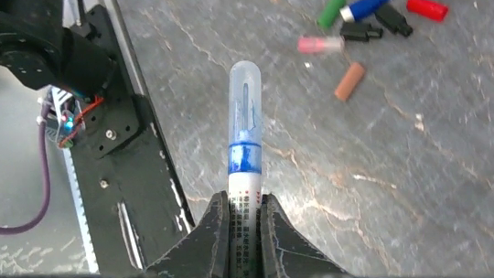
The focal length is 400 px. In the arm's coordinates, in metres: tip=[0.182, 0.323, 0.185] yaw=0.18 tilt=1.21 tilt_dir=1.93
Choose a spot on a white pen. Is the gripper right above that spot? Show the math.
White pen: pixel (244, 149)
Going straight down, the gripper lands at: (348, 237)
Gap right in the picture ≈ 0.008 m (measured parallel to the ground, though from here the point appears left of the landing spot)
Gap up in the picture ≈ 0.015 m
Picture right, in the arm's axes = (cos(yaw), sin(yaw)) = (cos(0.18), sin(0.18)) = (0.984, 0.179)
Picture up, in the arm's axes = (-sin(yaw), cos(yaw)) = (-0.179, 0.984)
Move = gap right · picture right + gap up · picture up = 0.008 · (0.984, 0.179) + 0.015 · (-0.179, 0.984) = (0.005, 0.016) m
Goal = tip + move = (0.182, 0.323) + (0.005, 0.016) = (0.187, 0.339) m
Distance to move = √(0.005² + 0.016²) = 0.017 m
Lined up (within 0.02 m)? 0.017 < 0.02, so yes
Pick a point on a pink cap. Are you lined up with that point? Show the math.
Pink cap: pixel (312, 46)
Going straight down, the gripper lands at: (348, 237)
Gap right in the picture ≈ -0.018 m
Gap up in the picture ≈ 0.164 m
Picture right, in the arm's axes = (cos(yaw), sin(yaw)) = (cos(0.18), sin(0.18)) = (0.984, 0.179)
Picture up, in the arm's axes = (-sin(yaw), cos(yaw)) = (-0.179, 0.984)
Move = gap right · picture right + gap up · picture up = -0.018 · (0.984, 0.179) + 0.164 · (-0.179, 0.984) = (-0.047, 0.158) m
Goal = tip + move = (0.182, 0.323) + (-0.047, 0.158) = (0.135, 0.481) m
Distance to move = √((-0.047)² + 0.158²) = 0.165 m
Lined up (within 0.02 m)? 0.165 ≥ 0.02, so no
